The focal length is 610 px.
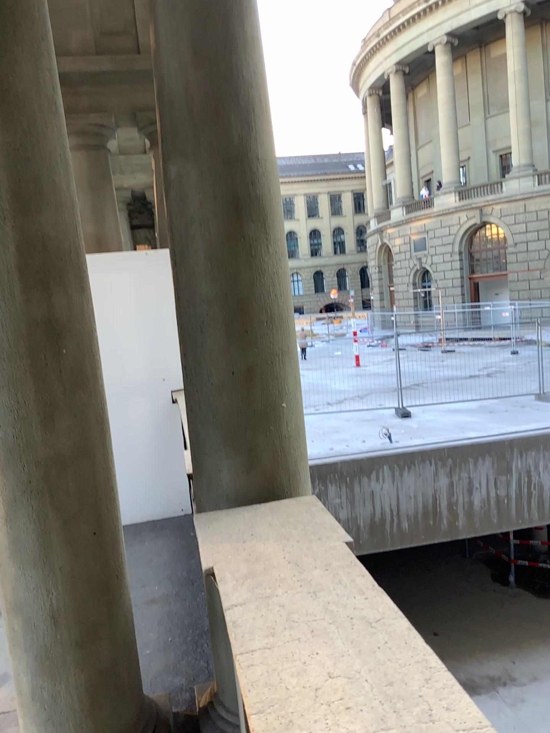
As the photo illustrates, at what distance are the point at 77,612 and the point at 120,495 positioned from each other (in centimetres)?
287

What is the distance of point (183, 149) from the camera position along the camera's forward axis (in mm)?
1891

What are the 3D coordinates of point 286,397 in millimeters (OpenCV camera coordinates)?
(42, 132, 2021)

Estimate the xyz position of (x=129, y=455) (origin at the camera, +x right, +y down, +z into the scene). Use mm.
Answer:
(-1113, 744, 4672)

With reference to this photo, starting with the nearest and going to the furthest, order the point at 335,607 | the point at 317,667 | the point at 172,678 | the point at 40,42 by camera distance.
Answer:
the point at 317,667 < the point at 335,607 < the point at 40,42 < the point at 172,678

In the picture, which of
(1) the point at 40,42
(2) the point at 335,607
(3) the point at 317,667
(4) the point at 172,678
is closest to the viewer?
(3) the point at 317,667

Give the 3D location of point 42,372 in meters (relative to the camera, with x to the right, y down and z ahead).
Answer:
(-0.70, 0.04, 1.84)

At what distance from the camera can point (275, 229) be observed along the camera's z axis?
2.01 meters

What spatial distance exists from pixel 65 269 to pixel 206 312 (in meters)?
0.45

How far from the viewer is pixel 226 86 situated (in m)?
1.88

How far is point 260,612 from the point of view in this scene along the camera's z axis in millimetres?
1236

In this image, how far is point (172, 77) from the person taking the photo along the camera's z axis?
188 cm

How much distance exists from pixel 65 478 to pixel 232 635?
0.91 metres

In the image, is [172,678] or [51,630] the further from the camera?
[172,678]

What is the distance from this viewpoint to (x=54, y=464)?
1.87m

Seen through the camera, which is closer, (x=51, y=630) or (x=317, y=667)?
(x=317, y=667)

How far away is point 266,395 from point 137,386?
288cm

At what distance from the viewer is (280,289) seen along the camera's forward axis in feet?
6.63

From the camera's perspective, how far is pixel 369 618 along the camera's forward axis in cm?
116

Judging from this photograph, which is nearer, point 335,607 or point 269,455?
point 335,607

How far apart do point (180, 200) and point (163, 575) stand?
256cm

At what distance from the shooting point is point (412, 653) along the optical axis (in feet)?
3.45

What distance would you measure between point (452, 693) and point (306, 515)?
2.79 feet
